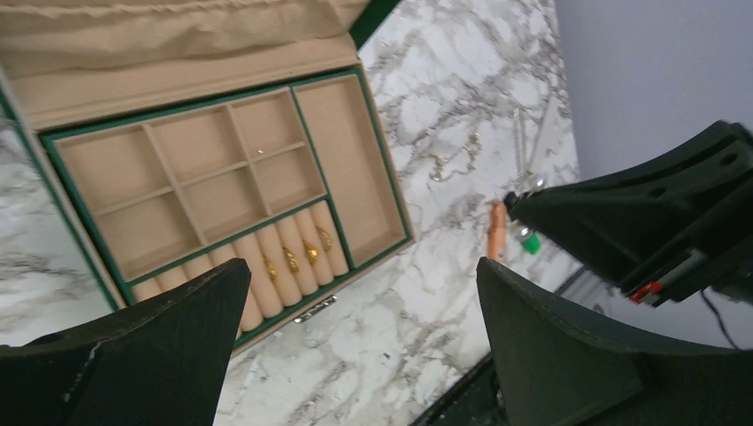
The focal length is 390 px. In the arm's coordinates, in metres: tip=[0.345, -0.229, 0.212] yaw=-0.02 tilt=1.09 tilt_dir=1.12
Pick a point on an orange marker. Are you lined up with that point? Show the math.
Orange marker: at (497, 224)
Spot straight below the gripper: (213, 253)
Offset right in the image ≈ 0.367 m
Offset up in the image ≈ 0.032 m
Image right, in the arm's axes = (cos(yaw), sin(yaw)) = (cos(-0.02), sin(-0.02)) = (1.000, -0.020)
Image up, in the arm's axes = (-sin(yaw), cos(yaw)) = (0.020, 1.000)
Move = offset right · image right + offset up · image up = 0.367 · (1.000, -0.020) + 0.032 · (0.020, 1.000) = (0.368, 0.025) m
Goal = tip + move = (0.345, -0.229) + (0.368, 0.025) = (0.713, -0.204) m
Length of the move = √(0.368² + 0.025²) = 0.369 m
Lined up (within 0.02 m)? 0.369 ≥ 0.02, so no
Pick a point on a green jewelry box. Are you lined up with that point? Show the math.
Green jewelry box: at (202, 153)
Spot straight below the gripper: (213, 253)
Offset right in the image ≈ -0.021 m
Offset up in the image ≈ 0.069 m
Image right, in the arm's axes = (cos(yaw), sin(yaw)) = (cos(-0.02), sin(-0.02)) = (1.000, -0.020)
Image up, in the arm's axes = (-sin(yaw), cos(yaw)) = (0.020, 1.000)
Move = offset right · image right + offset up · image up = -0.021 · (1.000, -0.020) + 0.069 · (0.020, 1.000) = (-0.020, 0.069) m
Goal = tip + move = (0.345, -0.229) + (-0.020, 0.069) = (0.325, -0.160) m
Length of the move = √((-0.020)² + 0.069²) = 0.072 m
Lined up (within 0.02 m)? 0.072 ≥ 0.02, so no
